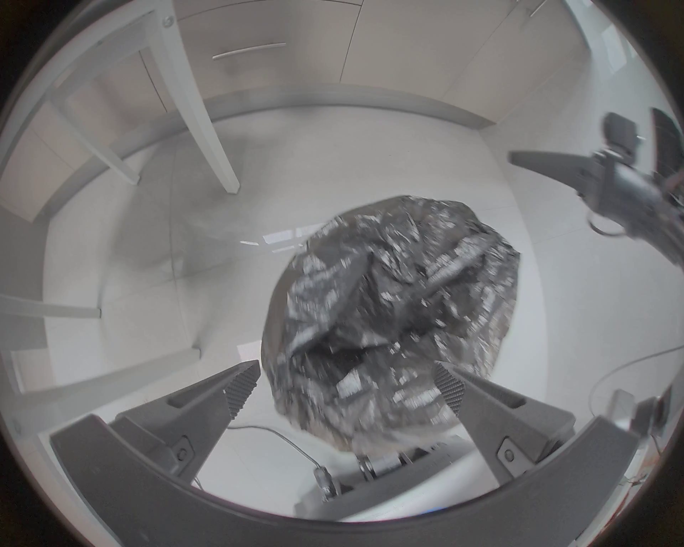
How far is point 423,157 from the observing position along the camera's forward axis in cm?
51.0

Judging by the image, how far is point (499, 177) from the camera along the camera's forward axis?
623 mm

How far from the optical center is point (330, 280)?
0.381 feet

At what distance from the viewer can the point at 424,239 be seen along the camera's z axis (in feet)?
0.521

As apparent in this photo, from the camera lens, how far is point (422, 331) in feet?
0.610

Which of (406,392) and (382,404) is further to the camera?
(406,392)

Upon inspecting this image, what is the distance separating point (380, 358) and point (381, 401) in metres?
0.046

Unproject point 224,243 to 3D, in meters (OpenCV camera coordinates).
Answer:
(-0.245, -0.064, 0.345)

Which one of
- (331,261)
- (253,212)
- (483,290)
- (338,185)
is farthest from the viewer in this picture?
(338,185)

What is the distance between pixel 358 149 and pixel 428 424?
1.921ft

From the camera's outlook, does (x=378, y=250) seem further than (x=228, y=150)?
No

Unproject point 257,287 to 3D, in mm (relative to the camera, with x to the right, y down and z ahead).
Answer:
(-169, 28, 347)

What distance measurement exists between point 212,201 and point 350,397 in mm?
459

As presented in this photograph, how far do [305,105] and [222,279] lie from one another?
0.567 metres

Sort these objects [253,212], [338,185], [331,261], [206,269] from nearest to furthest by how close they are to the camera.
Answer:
[331,261], [206,269], [253,212], [338,185]

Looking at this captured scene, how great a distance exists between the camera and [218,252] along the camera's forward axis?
340mm

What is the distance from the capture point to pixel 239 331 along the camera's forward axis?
0.326 metres

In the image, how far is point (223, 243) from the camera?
0.344 m

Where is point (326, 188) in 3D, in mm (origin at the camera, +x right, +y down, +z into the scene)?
(-36, -203, 414)

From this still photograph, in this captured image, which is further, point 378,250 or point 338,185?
point 338,185

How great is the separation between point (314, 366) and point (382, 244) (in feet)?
0.347

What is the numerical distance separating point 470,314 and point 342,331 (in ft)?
0.407

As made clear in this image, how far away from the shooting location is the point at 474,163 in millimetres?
585
